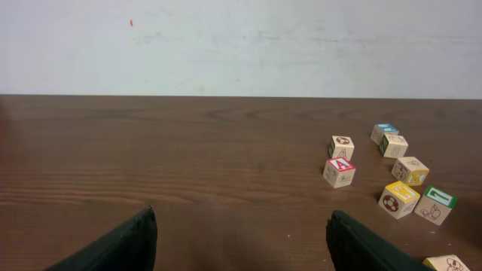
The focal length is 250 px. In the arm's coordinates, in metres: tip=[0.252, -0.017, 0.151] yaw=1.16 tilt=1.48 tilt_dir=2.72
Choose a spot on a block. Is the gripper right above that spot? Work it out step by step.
Block: pixel (399, 199)
Going straight down, the gripper lands: below the picture
Gap right in the picture ~ 0.196 m
Gap up in the picture ~ 0.146 m
Picture right, in the arm's axes = (cos(yaw), sin(yaw)) = (cos(1.16), sin(1.16)) = (0.399, 0.917)
Picture up, in the arm's axes = (-sin(yaw), cos(yaw)) = (-0.917, 0.399)
Move = gap right * picture right + gap up * picture up = 0.196 * (0.399, 0.917) + 0.146 * (-0.917, 0.399) = (-0.056, 0.238) m
Target = tip + move = (0.252, -0.017) + (-0.056, 0.238) = (0.196, 0.221) m
Distance to move = sqrt((-0.056)**2 + 0.238**2) = 0.244 m
Lined up (within 0.02 m)? 0.244 >= 0.02, so no
